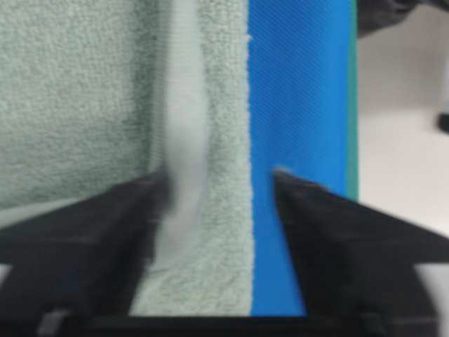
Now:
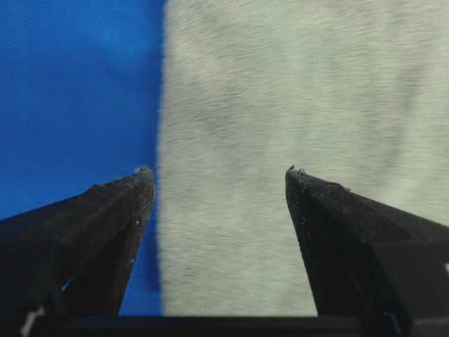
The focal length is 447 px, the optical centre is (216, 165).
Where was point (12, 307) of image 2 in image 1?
on the gripper
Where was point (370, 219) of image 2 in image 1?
on the gripper
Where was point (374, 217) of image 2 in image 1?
on the gripper
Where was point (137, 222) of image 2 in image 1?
on the gripper
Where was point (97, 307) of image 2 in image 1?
on the gripper
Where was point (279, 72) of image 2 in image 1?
out of view
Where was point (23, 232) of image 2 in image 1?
on the gripper
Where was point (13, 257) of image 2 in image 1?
on the gripper
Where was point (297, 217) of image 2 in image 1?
on the gripper
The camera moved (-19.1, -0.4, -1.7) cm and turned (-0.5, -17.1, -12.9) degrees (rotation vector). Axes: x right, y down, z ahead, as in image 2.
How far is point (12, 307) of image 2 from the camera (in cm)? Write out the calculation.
Match in image 1: it moves with the camera, so can't triangulate
Depth ≈ 8.3 cm
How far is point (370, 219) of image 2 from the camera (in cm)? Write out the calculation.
Match in image 1: it moves with the camera, so can't triangulate
Depth ≈ 10.7 cm
